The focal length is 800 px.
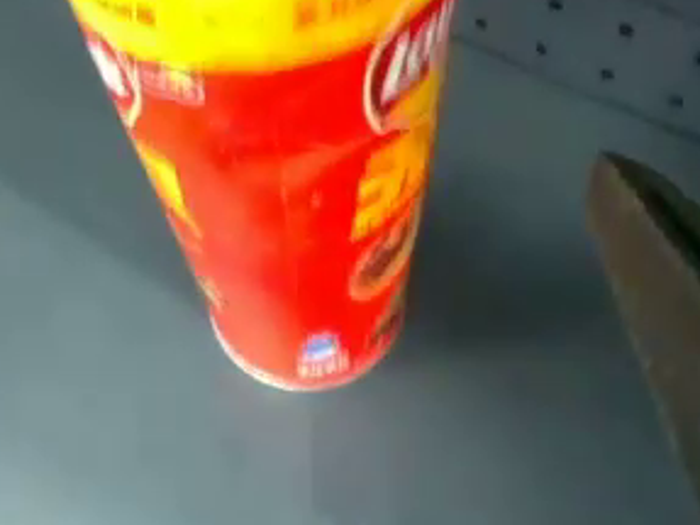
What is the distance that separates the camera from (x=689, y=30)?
0.965 ft

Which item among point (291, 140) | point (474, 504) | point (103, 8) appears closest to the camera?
point (103, 8)

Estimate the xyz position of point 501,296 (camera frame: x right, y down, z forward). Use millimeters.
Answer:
(50, 12, 295)

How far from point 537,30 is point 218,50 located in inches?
9.37

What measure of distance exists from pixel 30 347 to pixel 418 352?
142 millimetres

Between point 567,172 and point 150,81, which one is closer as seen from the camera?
point 150,81

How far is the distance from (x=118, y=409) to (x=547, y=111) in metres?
0.20

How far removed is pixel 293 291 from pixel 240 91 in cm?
8.3

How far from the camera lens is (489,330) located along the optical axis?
0.29 meters

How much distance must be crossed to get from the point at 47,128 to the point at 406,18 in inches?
10.22

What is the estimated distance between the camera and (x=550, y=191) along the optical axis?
31.1 cm

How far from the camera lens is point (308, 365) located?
253 mm

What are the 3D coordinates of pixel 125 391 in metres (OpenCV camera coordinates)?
(-0.081, 0.047, 0.282)

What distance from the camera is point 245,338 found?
240mm

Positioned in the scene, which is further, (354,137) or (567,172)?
(567,172)

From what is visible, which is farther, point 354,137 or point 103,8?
point 354,137

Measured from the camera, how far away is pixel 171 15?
103 millimetres

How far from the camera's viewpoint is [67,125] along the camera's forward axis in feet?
1.10

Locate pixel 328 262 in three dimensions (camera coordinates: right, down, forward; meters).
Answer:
(-0.006, 0.000, 0.181)

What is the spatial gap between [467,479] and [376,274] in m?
0.10

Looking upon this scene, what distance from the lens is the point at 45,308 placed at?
29.7 cm

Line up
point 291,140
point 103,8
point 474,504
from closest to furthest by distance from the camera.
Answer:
point 103,8 → point 291,140 → point 474,504

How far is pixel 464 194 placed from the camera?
311mm
